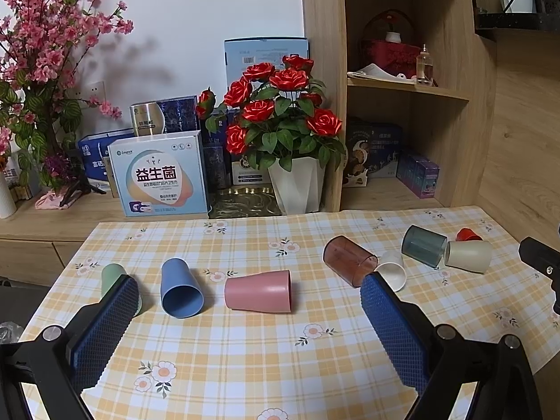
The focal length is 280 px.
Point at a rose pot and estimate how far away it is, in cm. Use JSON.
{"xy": [298, 188], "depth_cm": 70.0}
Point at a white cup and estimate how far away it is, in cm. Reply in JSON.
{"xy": [390, 267], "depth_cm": 43.9}
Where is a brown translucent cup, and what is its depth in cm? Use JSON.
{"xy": [345, 257], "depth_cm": 47.3}
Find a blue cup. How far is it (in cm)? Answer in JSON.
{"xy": [181, 297], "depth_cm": 46.4}
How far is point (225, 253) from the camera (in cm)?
59.1
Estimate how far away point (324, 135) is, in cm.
56.3
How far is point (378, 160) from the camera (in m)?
0.935
